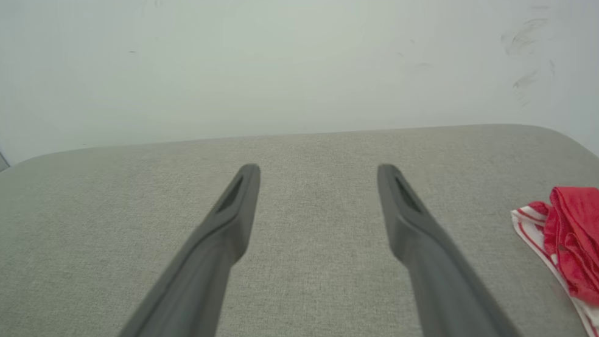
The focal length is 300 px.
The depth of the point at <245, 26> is 25 in.
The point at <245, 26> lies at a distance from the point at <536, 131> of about 23 in.
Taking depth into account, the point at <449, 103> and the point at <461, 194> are 15 in apart.
